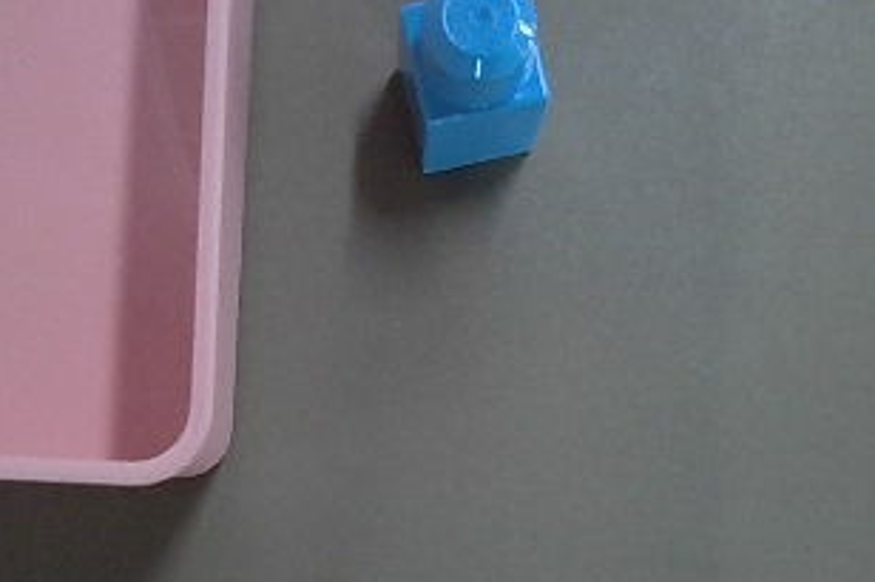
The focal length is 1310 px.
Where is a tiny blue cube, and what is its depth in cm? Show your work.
Position in the image: (473, 72)
Opposite edges: (403, 81), (539, 52)
Apparent size = sqrt((539 - 403)**2 + (81 - 52)**2) = 139 px
Actual size ~ 3.3 cm
Distance from the camera = focal length * actual size / apparent size = 1310 * 3.3 / 139 = 31.1 cm
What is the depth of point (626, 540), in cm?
34.5
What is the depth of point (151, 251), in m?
0.348
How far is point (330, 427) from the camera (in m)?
0.347
